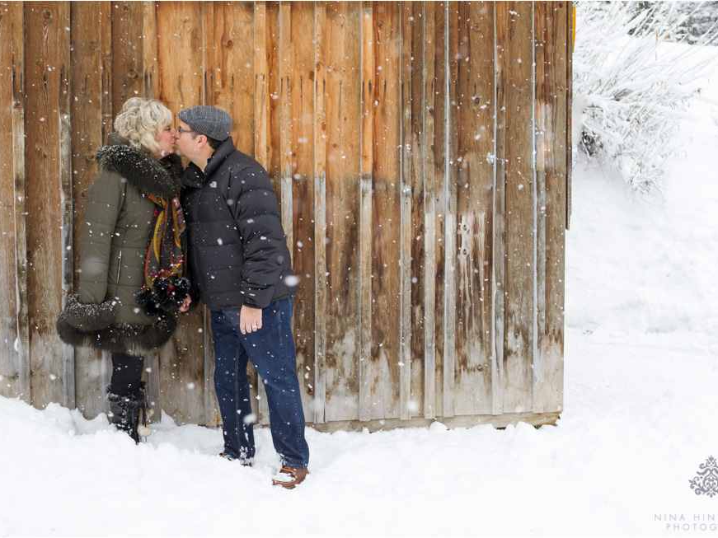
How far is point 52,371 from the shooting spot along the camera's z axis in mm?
3474

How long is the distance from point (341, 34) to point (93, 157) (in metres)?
1.77

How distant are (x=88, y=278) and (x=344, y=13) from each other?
7.45 ft

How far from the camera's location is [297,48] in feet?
11.4

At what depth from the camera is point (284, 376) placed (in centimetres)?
289

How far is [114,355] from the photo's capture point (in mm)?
3009

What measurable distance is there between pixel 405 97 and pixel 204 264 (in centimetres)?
172

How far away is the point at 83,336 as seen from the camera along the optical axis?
289cm

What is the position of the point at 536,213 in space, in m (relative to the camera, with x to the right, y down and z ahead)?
(1.23, -0.38, 3.65)

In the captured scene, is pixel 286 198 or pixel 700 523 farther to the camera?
pixel 286 198

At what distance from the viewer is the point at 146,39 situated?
11.2 ft

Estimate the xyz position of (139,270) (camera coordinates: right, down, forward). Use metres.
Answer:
(-1.18, 0.01, 2.91)

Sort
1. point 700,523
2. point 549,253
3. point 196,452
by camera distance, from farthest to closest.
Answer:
point 549,253 > point 196,452 > point 700,523

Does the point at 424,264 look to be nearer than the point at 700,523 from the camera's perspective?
No

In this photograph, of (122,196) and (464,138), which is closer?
(122,196)

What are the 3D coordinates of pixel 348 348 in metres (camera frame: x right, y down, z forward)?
(-0.07, 0.53, 3.58)

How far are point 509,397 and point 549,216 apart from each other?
1.30 metres

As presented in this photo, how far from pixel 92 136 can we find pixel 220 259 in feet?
4.42

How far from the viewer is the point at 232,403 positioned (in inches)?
122

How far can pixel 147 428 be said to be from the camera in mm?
3113

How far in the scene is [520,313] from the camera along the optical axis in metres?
3.69

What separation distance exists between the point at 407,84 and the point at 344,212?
3.12 feet

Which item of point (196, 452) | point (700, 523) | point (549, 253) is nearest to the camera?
point (700, 523)
